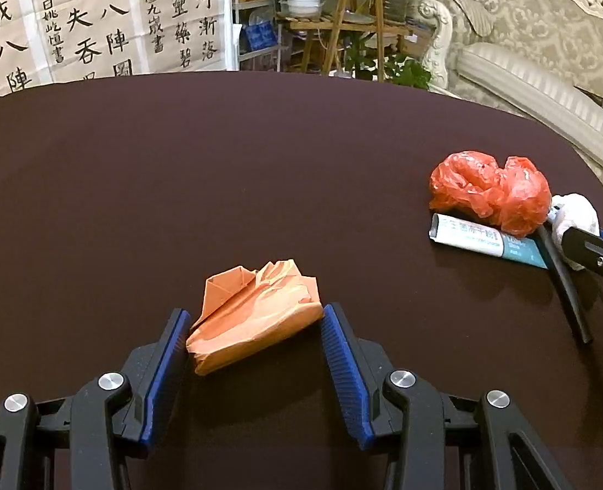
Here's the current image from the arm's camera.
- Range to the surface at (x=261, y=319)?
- Approximately 113 millimeters
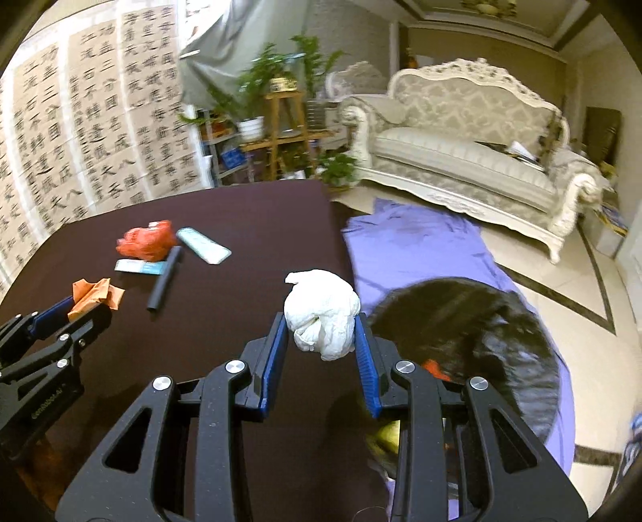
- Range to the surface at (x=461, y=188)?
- Approximately 1322 millimeters
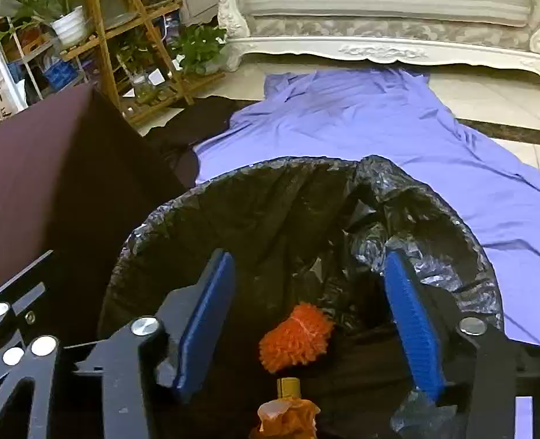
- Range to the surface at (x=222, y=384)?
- Approximately 303 millimeters
